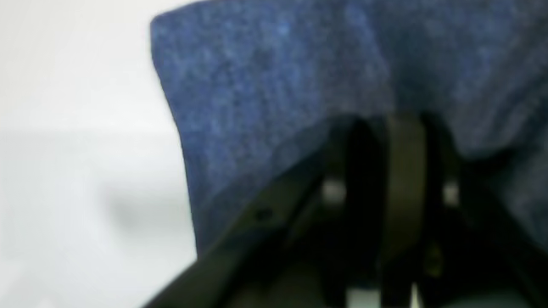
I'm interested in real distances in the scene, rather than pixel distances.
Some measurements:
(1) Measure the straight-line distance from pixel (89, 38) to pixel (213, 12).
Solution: 3.1 cm
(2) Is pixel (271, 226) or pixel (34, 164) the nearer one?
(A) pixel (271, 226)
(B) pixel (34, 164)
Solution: A
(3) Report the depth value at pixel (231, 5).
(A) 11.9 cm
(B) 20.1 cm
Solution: A
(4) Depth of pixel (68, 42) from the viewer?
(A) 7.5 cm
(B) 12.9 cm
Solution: B
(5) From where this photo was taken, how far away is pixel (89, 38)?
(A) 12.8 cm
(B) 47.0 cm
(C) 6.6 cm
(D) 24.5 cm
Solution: A
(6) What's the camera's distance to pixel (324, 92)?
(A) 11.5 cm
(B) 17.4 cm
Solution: A
